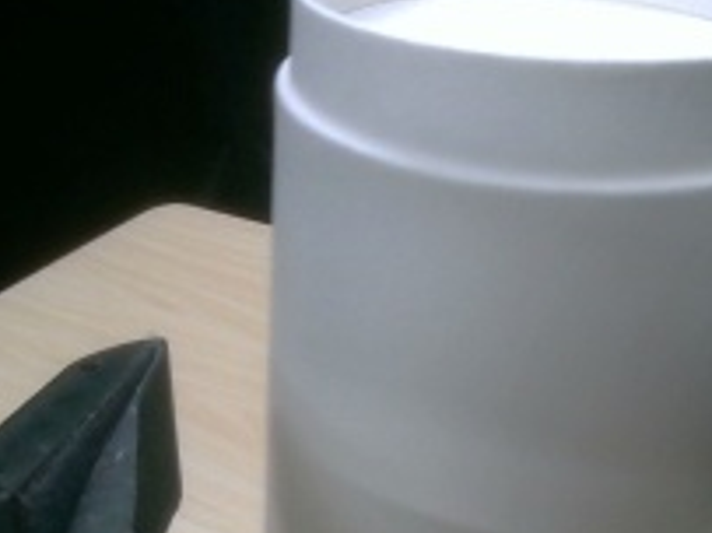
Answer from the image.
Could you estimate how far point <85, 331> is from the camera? Approximately 46.4 cm.
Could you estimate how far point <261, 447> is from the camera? Approximately 36.3 cm.
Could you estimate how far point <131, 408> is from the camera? Approximately 8.3 cm.
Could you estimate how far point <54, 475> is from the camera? Approximately 6.9 cm.
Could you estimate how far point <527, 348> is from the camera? Approximately 8.2 cm.
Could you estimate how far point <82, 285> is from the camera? Approximately 50.9 cm.
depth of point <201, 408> Close to 39.1 cm.
